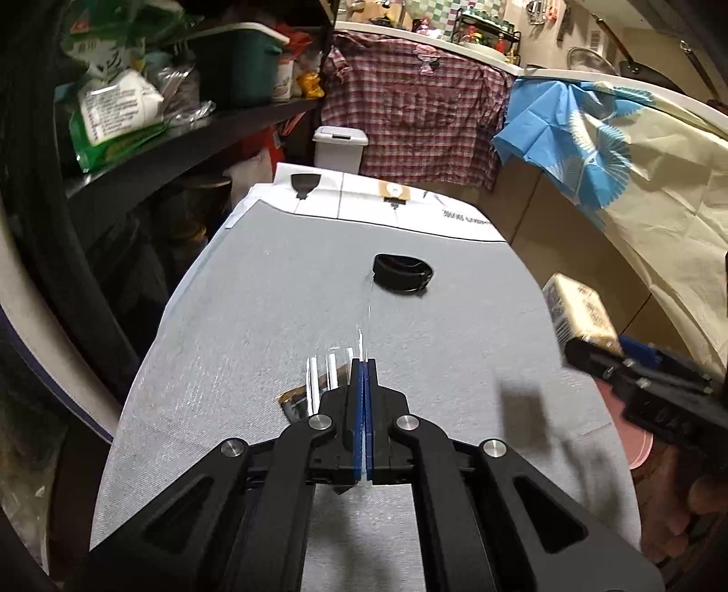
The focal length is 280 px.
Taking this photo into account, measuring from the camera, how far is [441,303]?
0.313m

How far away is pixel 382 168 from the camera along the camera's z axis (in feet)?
3.714

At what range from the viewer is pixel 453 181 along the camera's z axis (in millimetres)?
1162

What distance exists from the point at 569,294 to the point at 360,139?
0.919 meters

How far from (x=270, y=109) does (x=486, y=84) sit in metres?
0.973

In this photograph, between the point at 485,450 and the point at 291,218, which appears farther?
the point at 291,218

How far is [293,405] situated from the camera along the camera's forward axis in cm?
19.3

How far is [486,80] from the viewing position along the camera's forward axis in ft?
2.736

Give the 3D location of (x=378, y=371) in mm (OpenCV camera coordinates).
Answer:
(12, 63, 232)

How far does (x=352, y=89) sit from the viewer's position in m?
0.909

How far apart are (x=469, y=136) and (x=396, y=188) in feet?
2.718

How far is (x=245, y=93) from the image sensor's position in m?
0.366

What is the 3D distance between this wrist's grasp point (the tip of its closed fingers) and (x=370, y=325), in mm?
139

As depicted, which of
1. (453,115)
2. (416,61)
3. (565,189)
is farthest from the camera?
(453,115)

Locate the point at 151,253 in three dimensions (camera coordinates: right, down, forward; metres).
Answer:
(-0.338, -0.068, 0.347)

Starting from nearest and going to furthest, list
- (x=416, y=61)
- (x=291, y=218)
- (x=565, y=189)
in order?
(x=291, y=218) < (x=565, y=189) < (x=416, y=61)

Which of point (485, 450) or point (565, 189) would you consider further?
point (565, 189)

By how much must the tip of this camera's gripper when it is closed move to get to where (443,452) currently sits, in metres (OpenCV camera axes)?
(0.021, 0.007, -0.066)

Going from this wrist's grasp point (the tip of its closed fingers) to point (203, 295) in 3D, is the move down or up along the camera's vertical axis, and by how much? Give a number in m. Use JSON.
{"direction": "up", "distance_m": 0.036}

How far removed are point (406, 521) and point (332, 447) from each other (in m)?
0.129

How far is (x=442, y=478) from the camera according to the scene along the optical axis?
0.181ft

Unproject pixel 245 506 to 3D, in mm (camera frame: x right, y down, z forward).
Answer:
(-32, 56, 54)

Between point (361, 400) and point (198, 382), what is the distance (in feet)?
0.517

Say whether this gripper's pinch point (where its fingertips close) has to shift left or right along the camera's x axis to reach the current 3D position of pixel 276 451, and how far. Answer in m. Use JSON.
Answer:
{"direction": "left", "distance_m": 0.023}

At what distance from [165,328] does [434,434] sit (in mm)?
225

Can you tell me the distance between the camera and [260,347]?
0.738 feet

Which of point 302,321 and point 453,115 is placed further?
point 453,115
